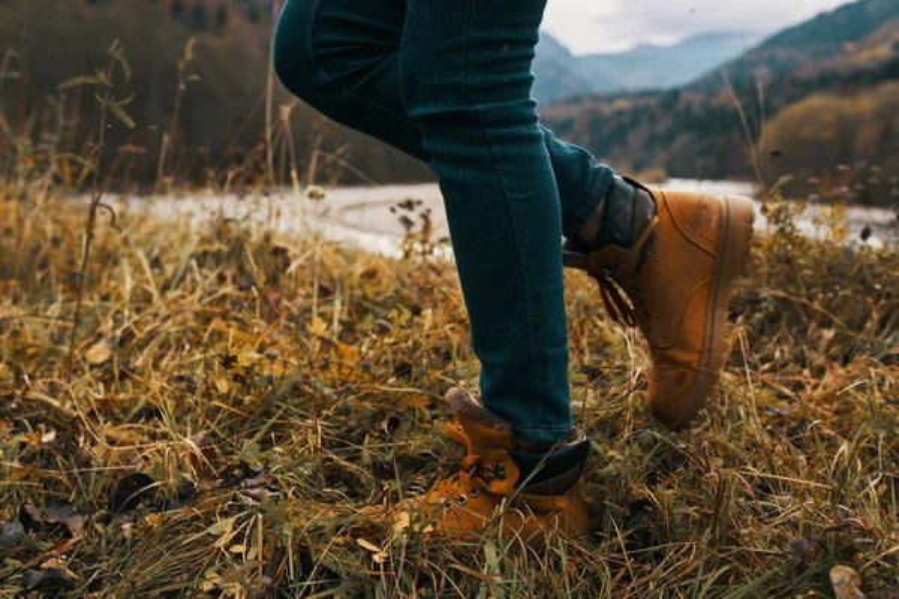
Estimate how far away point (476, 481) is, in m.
1.039
